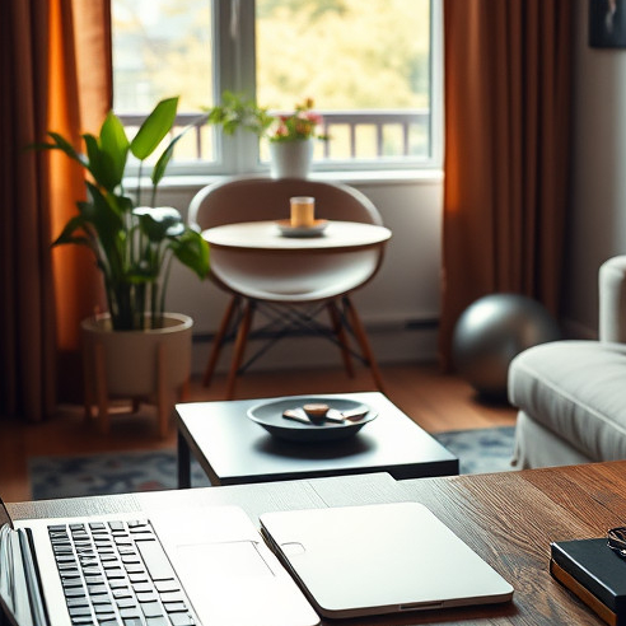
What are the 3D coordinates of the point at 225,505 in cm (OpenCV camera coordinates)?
(-10, 21, 154)

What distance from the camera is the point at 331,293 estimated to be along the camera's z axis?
4.63m

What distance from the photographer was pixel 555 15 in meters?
5.06

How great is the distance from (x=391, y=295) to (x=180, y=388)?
1.06 m

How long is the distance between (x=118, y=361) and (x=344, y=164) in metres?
1.35

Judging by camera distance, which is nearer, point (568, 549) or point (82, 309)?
point (568, 549)

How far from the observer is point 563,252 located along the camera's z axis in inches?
207

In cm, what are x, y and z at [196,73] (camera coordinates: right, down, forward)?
(-43, -89, 506)

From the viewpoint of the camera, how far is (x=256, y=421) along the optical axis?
9.11 feet

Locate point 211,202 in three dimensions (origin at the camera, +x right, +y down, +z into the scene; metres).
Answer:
(-0.35, -0.39, 4.85)

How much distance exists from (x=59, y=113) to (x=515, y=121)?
1654 millimetres

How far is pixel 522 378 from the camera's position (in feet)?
11.5

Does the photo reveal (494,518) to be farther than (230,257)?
No

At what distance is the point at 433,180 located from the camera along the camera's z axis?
5200 millimetres

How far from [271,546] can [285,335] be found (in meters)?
3.62

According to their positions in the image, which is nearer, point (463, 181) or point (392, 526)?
point (392, 526)

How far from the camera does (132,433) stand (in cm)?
447

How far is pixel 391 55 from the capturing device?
523 cm

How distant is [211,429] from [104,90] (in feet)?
7.38

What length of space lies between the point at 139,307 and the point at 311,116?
1.01m

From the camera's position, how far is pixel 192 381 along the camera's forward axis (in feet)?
16.5
